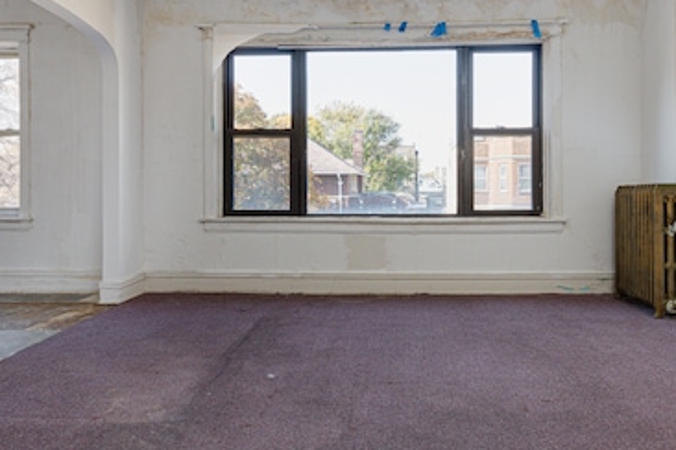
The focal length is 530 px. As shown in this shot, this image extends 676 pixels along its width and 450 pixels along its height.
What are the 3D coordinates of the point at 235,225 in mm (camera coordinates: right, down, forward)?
(-834, -5, 4525)

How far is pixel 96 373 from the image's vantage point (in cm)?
268

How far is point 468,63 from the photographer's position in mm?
4339

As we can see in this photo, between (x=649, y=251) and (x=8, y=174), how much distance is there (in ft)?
16.8

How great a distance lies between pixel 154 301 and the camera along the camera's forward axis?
4.26 metres

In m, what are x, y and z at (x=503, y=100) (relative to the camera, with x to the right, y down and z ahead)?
(1.42, -1.07, 4.34)

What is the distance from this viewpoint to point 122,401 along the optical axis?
2317mm

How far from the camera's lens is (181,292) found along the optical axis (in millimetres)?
4566

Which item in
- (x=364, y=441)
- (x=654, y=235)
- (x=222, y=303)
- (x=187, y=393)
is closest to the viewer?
(x=364, y=441)

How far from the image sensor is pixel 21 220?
15.4ft

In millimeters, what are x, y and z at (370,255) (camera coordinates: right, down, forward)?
(291, 244, 4424)

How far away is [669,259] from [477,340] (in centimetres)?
146

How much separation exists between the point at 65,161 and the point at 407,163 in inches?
113

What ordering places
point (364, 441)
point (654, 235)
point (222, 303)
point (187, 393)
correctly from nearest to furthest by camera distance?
point (364, 441) → point (187, 393) → point (654, 235) → point (222, 303)

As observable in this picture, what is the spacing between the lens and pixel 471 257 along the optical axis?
14.1ft

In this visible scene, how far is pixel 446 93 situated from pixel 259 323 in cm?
243

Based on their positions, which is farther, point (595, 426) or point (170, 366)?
point (170, 366)

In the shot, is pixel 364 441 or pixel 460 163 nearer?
pixel 364 441

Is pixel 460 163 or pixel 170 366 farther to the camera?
pixel 460 163

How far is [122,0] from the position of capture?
13.9 ft

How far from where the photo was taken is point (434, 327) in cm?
333

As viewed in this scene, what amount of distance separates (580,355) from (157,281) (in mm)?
3377

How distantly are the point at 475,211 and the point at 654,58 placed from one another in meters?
1.81
